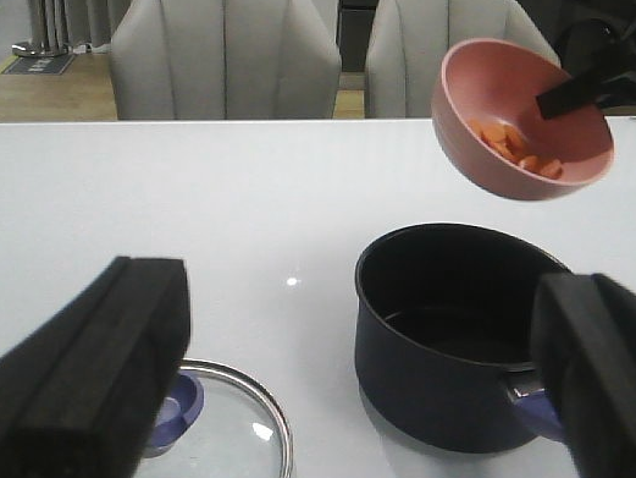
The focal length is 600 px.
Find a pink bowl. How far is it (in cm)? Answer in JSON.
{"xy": [492, 78], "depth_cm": 46.1}
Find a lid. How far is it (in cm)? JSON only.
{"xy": [237, 441], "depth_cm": 40.3}
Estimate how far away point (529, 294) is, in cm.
48.1
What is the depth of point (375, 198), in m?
0.740
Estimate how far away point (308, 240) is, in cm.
63.8
